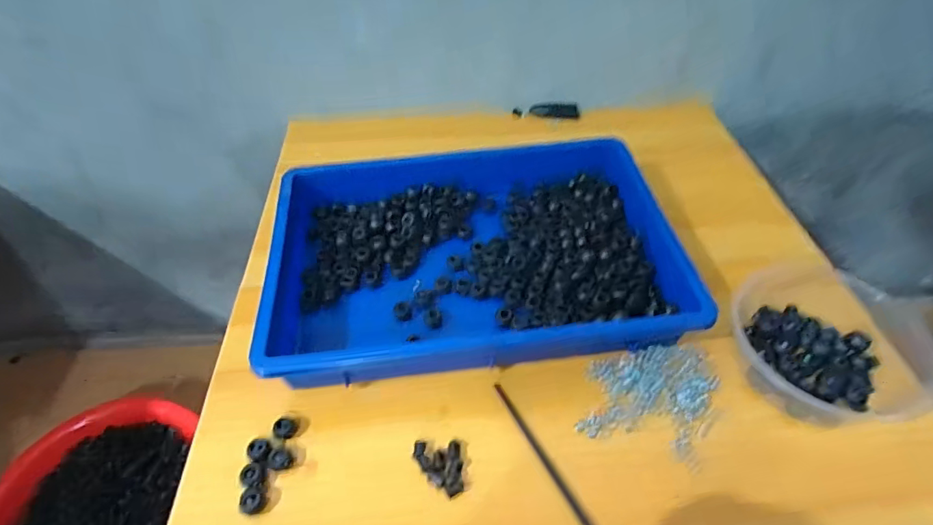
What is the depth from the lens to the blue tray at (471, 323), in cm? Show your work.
Opposite edges: (248, 358), (716, 302)
Actual span across the view ≈ 45.5 cm
Span in the image = √((716 − 248)² + (358 − 302)²) = 471 px
Focal length ≈ 500 px
Distance = focal length × actual span ÷ span in the image = 500 × 45.5 ÷ 471 = 48.3 cm
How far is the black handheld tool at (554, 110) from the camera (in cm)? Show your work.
Opposite edges: (527, 111), (580, 111)
Actual span across the view ≈ 7.2 cm
Span in the image = 580 − 527 = 53 px
Distance = focal length × actual span ÷ span in the image = 500 × 7.2 ÷ 53 = 67.9 cm
